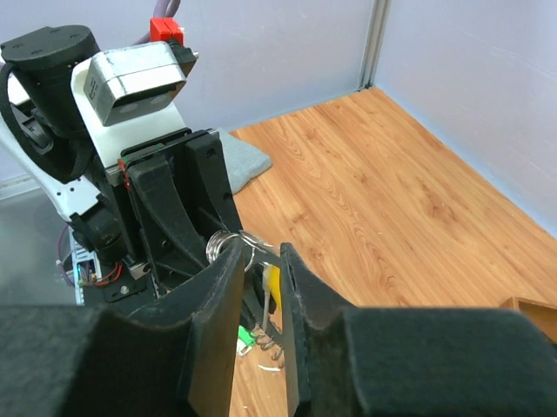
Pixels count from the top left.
Compared with the spot at pixel <247, 364>, is the spot at pixel <35, 123> farther from the camera? (yes/no) no
Checking: how far is the spot at pixel <496, 31> from the spot at pixel <432, 211>? Tell me briefly. That's roughly 35.8 cm.
Find the depth of the spot at pixel <496, 31>. Tell me briefly. Looks like 63.0 cm.
